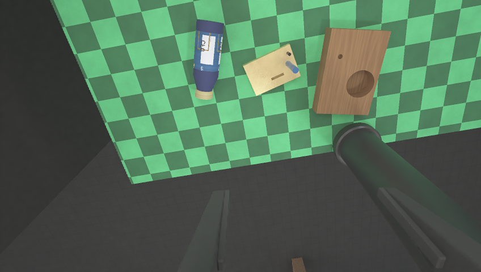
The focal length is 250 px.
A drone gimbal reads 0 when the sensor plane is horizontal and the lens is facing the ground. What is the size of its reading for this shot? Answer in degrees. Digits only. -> 26
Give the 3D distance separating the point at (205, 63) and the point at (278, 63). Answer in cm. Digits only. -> 12.4
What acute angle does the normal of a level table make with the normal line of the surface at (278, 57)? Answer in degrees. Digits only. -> 0
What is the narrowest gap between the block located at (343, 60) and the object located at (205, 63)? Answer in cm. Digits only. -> 16.6
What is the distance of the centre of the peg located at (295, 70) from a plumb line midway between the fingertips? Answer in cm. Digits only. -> 6.3
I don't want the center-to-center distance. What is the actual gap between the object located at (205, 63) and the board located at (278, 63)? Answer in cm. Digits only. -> 4.0
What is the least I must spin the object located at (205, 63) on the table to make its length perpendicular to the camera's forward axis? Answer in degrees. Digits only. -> 82
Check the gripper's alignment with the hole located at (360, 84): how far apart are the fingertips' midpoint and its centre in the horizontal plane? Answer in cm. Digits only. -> 18.8
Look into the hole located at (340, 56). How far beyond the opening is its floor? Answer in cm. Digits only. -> 0.6
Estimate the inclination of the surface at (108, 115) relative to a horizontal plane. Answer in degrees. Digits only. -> 0
